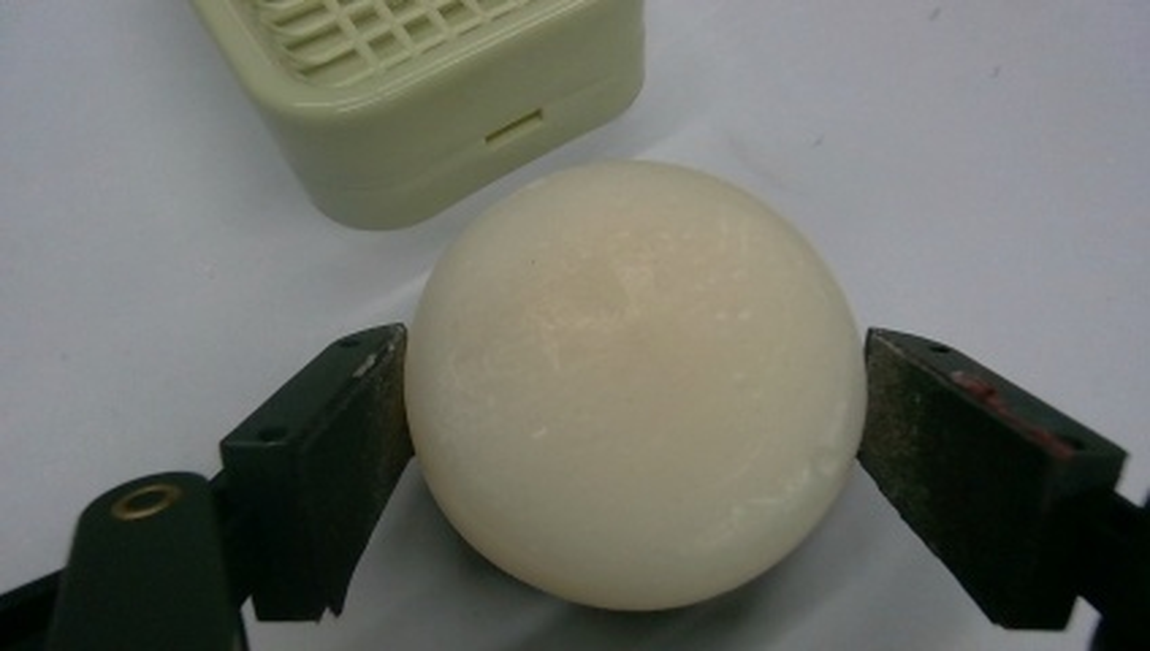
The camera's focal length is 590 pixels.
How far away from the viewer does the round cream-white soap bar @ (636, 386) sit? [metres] 0.072 m
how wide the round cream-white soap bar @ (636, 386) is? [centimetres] 6.0 cm
